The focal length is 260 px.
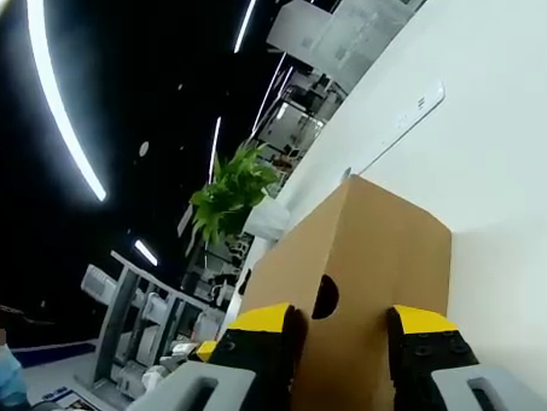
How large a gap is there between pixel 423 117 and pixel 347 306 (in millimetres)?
274

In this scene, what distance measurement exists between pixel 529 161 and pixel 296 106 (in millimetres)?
5309

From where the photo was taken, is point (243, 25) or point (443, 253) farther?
point (243, 25)

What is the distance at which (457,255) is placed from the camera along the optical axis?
0.450ft

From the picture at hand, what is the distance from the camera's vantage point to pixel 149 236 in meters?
4.113

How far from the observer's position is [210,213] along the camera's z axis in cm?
79.9

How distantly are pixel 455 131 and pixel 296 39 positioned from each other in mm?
5559

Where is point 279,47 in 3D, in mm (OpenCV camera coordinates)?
(-34, -3403, 4775)

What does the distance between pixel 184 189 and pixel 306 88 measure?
3.227 m

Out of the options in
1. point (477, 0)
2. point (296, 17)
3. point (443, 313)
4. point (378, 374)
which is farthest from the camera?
point (296, 17)

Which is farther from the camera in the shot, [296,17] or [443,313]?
[296,17]

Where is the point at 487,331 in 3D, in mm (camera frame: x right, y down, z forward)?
(111, 74, 89)

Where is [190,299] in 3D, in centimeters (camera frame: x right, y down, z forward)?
(-78.7, 83.4, 211.1)

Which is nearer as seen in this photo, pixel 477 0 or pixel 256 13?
pixel 477 0

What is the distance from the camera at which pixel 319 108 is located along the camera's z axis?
4.942 metres

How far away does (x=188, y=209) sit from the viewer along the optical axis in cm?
520.7

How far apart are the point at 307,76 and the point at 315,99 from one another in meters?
0.578

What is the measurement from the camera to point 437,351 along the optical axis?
6.1cm

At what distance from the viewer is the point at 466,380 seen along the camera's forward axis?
43mm

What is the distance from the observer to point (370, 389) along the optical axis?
0.088m

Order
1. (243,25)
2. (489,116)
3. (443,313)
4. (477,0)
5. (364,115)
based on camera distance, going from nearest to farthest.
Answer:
(443,313) < (489,116) < (477,0) < (364,115) < (243,25)

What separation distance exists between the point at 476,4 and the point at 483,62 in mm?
186

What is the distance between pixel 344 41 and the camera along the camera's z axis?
826 millimetres
